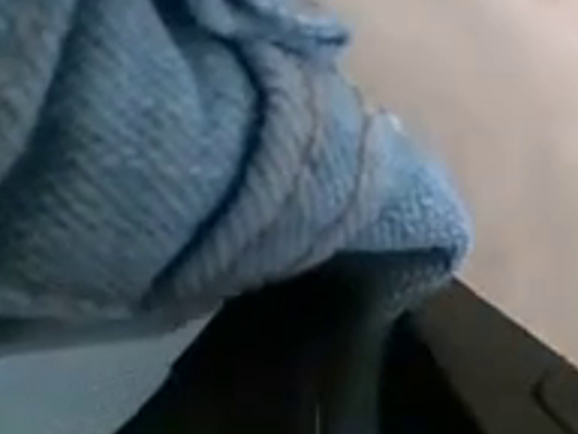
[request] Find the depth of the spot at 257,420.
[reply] approx. 6.7 cm
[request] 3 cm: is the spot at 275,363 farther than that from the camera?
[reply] yes
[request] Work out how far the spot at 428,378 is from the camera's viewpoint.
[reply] approx. 7.8 cm
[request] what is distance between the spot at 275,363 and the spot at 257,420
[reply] approx. 0.9 cm
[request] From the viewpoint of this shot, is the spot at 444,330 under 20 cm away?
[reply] yes
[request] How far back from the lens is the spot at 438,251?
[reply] approx. 9.3 cm
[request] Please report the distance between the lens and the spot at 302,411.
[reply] approx. 6.9 cm
